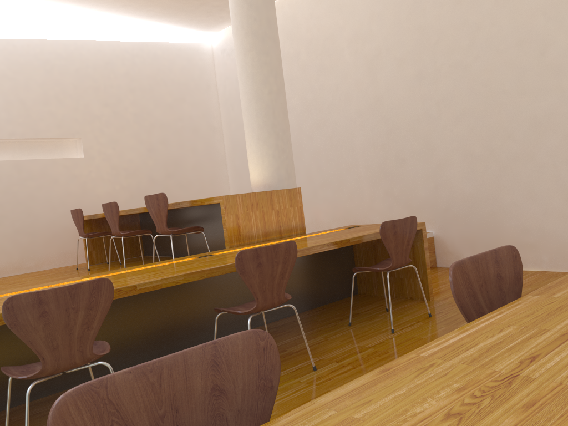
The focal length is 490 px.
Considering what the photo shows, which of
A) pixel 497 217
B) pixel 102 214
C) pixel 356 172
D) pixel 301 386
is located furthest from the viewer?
pixel 356 172

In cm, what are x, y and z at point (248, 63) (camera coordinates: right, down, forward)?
(-32, -135, 443)

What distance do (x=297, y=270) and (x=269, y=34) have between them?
2.16 meters

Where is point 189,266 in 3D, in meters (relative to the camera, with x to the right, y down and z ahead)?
(-0.52, 0.29, 2.70)

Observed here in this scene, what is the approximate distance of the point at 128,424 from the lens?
0.71 m

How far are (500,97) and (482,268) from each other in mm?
3587

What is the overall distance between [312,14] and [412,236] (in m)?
3.92

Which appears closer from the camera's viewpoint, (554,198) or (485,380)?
(485,380)

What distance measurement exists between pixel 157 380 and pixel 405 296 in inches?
134

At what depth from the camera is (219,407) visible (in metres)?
0.81

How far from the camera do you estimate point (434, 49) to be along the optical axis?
194 inches

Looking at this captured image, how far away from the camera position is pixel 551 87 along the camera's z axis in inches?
163

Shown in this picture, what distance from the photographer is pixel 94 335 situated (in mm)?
1886

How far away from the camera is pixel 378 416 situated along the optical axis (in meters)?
0.68

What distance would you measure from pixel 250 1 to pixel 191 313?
281 centimetres

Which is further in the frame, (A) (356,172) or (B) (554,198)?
(A) (356,172)

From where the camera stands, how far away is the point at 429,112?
16.5ft

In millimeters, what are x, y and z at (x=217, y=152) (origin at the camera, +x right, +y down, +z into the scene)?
(-1063, -957, 7823)

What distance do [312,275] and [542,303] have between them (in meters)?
2.86

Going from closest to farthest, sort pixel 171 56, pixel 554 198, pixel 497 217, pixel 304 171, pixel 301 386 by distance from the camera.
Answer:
pixel 301 386
pixel 554 198
pixel 497 217
pixel 304 171
pixel 171 56

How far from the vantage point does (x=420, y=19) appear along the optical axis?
499 cm

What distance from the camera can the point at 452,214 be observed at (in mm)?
4962

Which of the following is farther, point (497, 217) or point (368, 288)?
point (497, 217)
